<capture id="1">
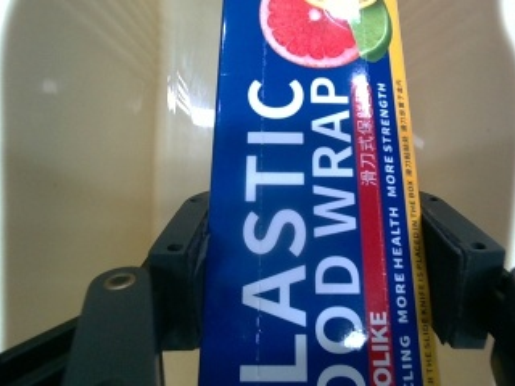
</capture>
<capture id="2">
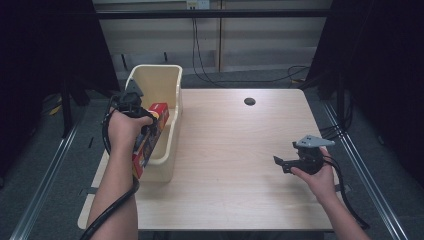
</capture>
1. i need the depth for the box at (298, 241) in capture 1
Estimated at 3.3 inches.
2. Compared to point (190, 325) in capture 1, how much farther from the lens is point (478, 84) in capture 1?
2.0 inches behind.
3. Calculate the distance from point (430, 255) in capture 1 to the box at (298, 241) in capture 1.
Close to 1.2 inches.
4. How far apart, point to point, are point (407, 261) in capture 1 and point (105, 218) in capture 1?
Looks like 5.4 inches.
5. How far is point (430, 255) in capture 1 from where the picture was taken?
3.1 inches.
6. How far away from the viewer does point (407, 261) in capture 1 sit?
About 3.2 inches from the camera.
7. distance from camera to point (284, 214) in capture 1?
Around 3.3 inches.
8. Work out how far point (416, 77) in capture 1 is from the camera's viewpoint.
Point (416, 77) in capture 1 sits about 6.8 inches away.
